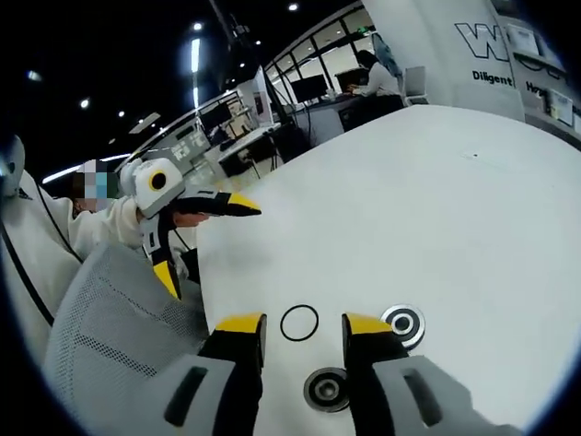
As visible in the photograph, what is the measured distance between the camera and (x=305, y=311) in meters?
0.194

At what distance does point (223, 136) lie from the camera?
3.477 meters

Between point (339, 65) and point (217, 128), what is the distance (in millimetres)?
2750

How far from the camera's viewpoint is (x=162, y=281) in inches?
6.84

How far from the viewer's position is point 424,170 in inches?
11.77

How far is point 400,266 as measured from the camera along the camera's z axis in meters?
0.186

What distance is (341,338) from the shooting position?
154 millimetres

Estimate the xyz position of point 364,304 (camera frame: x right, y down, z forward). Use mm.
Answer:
(73, 87, 172)

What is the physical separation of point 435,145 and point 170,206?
0.571 metres

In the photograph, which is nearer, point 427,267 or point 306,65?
point 427,267

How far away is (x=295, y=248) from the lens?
0.282 metres

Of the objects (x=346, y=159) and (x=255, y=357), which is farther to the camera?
(x=346, y=159)

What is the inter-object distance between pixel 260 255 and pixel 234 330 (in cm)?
21.4

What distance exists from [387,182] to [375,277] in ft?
0.666

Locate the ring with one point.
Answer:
(300,307)

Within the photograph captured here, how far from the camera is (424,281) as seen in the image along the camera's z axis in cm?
15.8

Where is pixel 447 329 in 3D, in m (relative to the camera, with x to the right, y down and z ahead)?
(0.138, 0.099, 0.108)

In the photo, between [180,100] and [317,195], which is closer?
[317,195]
